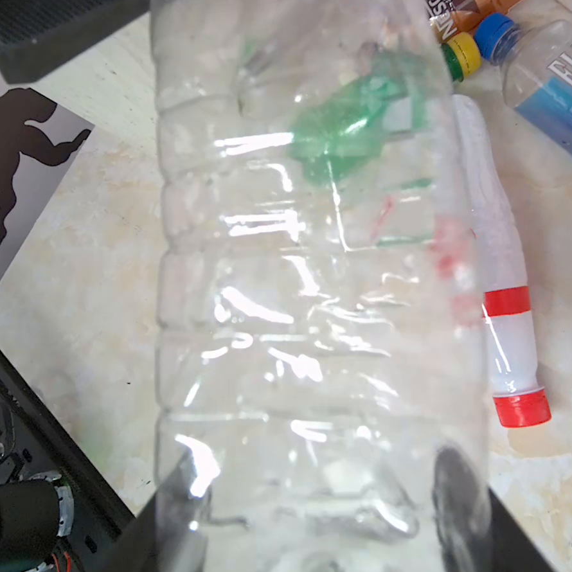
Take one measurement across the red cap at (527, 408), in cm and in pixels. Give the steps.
True size ≈ 2.9 cm
Opposite edges: (497, 414), (548, 405)
Size in the image = √((548 - 497)² + (414 - 405)²) = 52 px
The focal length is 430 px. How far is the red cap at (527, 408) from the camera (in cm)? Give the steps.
Depth = focal length · true size / size in the image = 430 · 2.9 / 52 = 24.0 cm
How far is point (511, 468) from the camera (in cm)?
27.0
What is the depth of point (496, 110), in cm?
35.0
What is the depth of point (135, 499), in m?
0.362
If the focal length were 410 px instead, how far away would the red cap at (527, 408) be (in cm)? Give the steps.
Depth = focal length · true size / size in the image = 410 · 2.9 / 52 = 22.9 cm
